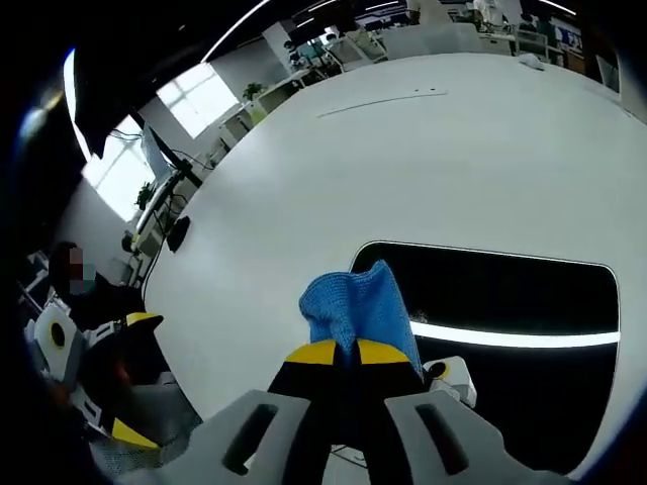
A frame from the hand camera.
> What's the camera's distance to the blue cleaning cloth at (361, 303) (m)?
0.117m
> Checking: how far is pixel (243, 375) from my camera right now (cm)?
15.4cm
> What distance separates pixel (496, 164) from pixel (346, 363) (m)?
0.225m
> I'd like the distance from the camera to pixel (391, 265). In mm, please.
152mm
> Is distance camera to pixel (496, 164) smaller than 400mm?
Yes
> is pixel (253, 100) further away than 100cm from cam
Yes
